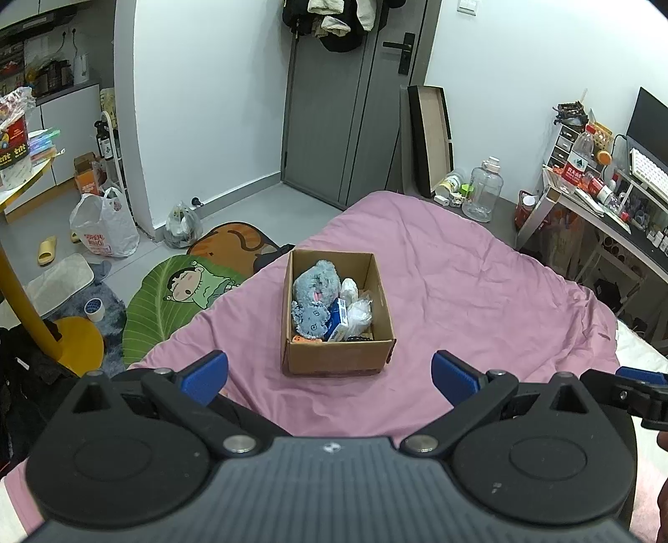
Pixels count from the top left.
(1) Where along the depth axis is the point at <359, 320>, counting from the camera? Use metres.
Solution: 0.511 meters.
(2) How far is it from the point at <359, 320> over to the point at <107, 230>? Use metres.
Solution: 1.181 meters.
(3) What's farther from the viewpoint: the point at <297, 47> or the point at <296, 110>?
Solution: The point at <296, 110>.
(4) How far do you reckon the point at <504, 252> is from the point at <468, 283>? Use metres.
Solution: 0.215 meters.
